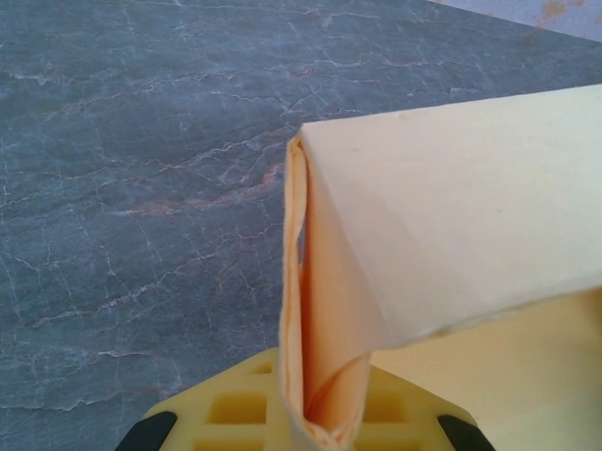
nearest to cam (point 181,312|point 535,65): Point 181,312
point 242,250 range from camera: 23 centimetres
point 72,346 camera range: 18 centimetres
depth at point 60,225: 21 centimetres
point 85,149 depth (from camera): 24 centimetres
point 545,335 distance from lens: 15 centimetres
